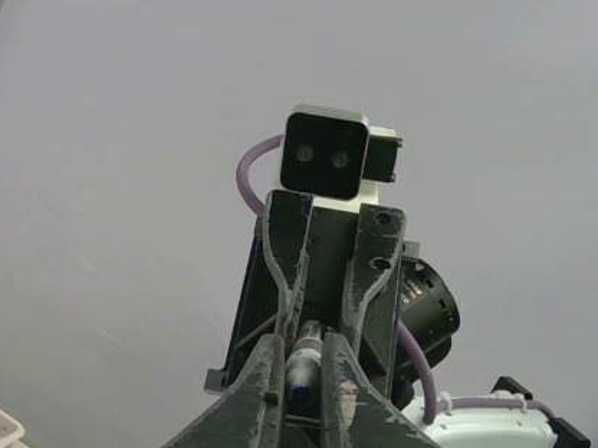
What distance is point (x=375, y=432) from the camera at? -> 0.084 m
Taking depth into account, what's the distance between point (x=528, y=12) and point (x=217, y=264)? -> 0.509 m
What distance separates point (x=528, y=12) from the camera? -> 0.776 m
